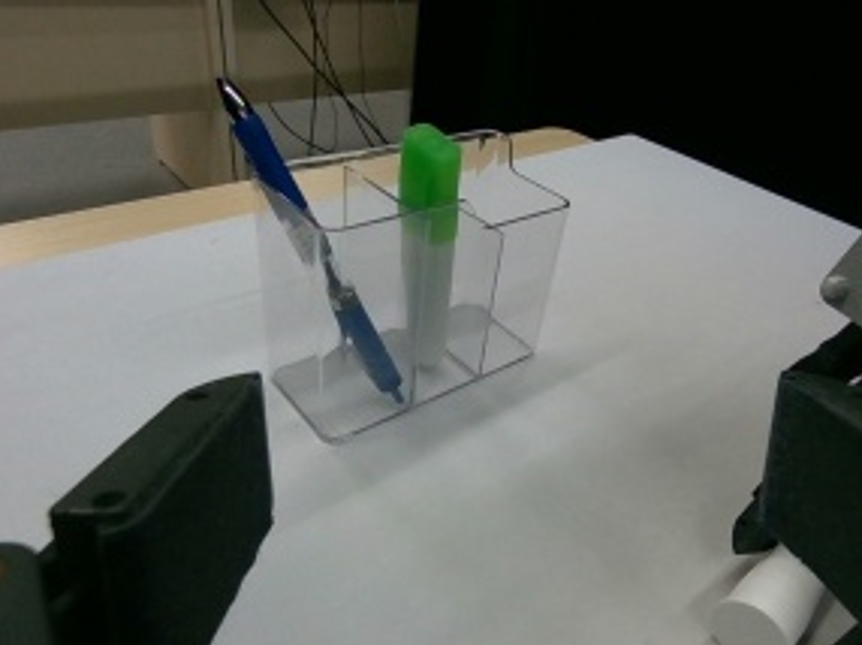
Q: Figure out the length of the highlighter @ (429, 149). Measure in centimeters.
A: 10.1 centimeters.
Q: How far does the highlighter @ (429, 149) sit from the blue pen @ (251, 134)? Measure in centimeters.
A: 6.6 centimeters.
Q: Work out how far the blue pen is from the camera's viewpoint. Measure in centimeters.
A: 23.9 centimeters.
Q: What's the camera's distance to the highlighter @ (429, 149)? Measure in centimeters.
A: 23.7 centimeters.
